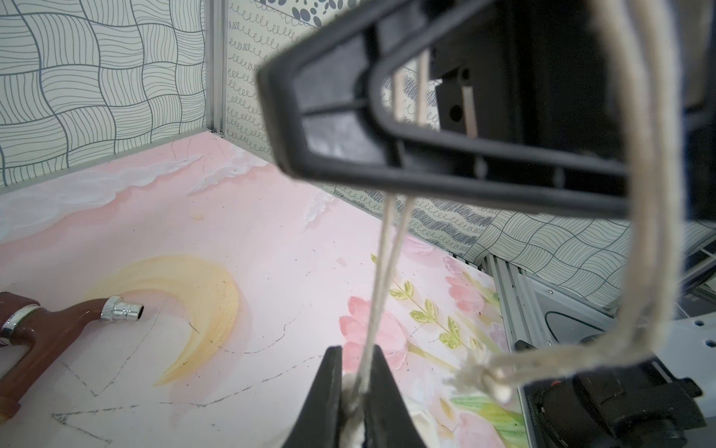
Question: Depth check: which is nearer the camera, the spot at pixel column 330, row 391 or the spot at pixel column 505, row 329?
Answer: the spot at pixel column 330, row 391

Question: From the camera, how far is the spot at pixel column 297, row 265? Roughly is fine.
Answer: 38 cm

Question: From the camera, how far is the spot at pixel column 203, row 398? Roughly is fine.
Answer: 24 cm

Question: Work out how far the spot at pixel column 203, row 398 is from the spot at pixel column 68, row 348. Roughly is fine.
Answer: 13 cm

Question: Report the point-to-point distance between the spot at pixel column 115, row 209 and the spot at pixel column 505, row 329. Roughly is fine.
Answer: 63 cm

Question: So how far away from us is the spot at pixel column 68, row 348 in this picture? Roughly is fine.
Answer: 23 cm

Question: is the spot at pixel column 115, row 209 closer than 20 cm to the camera
Answer: no

